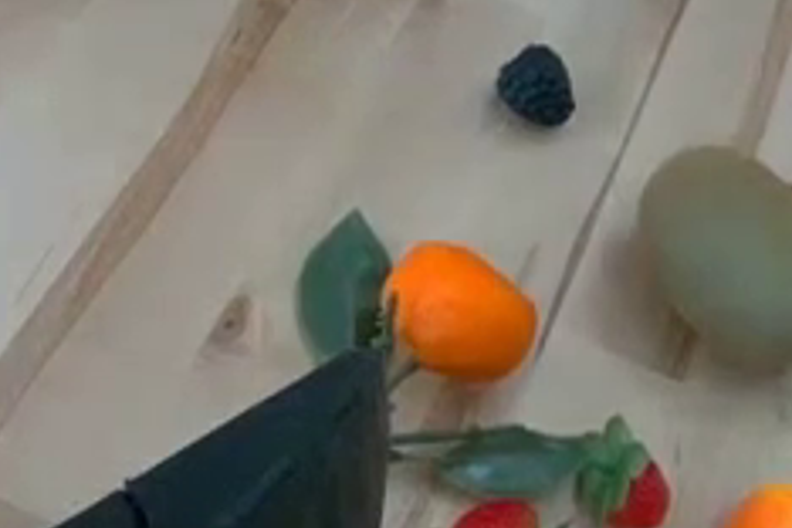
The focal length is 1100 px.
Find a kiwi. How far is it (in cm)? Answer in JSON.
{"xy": [746, 255], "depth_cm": 31.8}
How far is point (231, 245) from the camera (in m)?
0.319
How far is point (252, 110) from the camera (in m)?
0.343
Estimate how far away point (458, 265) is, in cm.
29.4
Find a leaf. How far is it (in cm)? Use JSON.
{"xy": [350, 262], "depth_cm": 32.1}
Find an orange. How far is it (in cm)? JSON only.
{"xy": [462, 330], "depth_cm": 28.6}
